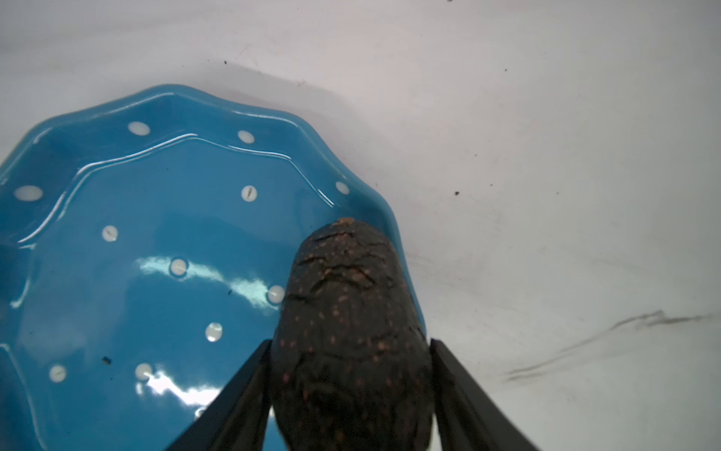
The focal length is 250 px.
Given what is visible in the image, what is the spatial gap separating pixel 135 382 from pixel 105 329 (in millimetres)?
25

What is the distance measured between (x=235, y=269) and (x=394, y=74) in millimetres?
115

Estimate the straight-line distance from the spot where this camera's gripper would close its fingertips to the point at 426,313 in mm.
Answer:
52

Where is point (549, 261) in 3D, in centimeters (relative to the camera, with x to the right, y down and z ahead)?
(10.5, 2.2, 13.4)

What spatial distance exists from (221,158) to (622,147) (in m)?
0.20

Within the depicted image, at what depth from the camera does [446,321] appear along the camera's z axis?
131 millimetres

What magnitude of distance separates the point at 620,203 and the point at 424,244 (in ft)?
0.36

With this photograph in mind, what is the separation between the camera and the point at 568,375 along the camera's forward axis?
13.5 cm

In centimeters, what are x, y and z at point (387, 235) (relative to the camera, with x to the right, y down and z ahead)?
(1.5, 0.8, 10.5)

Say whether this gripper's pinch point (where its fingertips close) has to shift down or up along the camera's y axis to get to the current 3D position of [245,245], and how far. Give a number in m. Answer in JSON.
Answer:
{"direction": "up", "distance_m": 0.039}

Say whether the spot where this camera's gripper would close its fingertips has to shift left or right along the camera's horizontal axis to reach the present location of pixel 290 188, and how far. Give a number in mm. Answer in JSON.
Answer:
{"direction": "left", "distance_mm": 28}

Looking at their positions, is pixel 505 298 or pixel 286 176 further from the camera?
pixel 505 298

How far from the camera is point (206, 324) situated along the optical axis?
0.367 ft

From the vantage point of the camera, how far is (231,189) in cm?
11.0

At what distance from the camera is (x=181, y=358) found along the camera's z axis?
0.11m

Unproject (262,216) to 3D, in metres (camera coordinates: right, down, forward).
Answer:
(-0.039, 0.000, 0.111)

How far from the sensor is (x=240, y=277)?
0.367 feet

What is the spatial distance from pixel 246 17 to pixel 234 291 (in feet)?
0.40

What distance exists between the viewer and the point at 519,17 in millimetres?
131

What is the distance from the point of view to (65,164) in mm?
100

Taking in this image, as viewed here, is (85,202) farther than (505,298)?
No

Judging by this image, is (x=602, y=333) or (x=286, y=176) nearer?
(x=286, y=176)

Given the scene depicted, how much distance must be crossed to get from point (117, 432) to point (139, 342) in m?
0.04

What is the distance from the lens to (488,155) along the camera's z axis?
0.13 m

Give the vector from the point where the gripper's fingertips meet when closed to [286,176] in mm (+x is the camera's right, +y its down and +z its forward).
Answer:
(-29, -67, 15)
